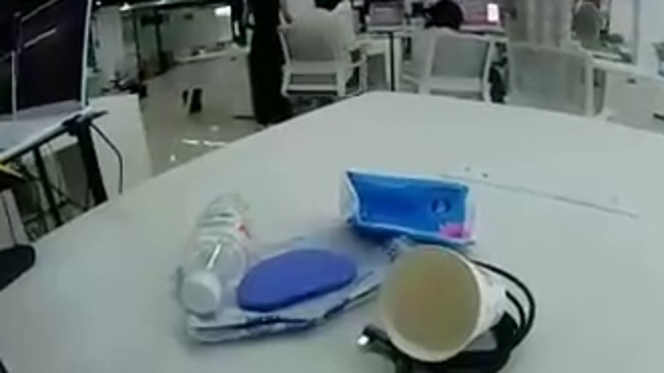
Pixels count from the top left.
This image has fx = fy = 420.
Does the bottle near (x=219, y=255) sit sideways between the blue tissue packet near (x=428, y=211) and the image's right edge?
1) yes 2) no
2
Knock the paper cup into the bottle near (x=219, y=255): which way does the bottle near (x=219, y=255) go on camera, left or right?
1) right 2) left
2
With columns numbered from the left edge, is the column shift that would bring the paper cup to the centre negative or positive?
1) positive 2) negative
2
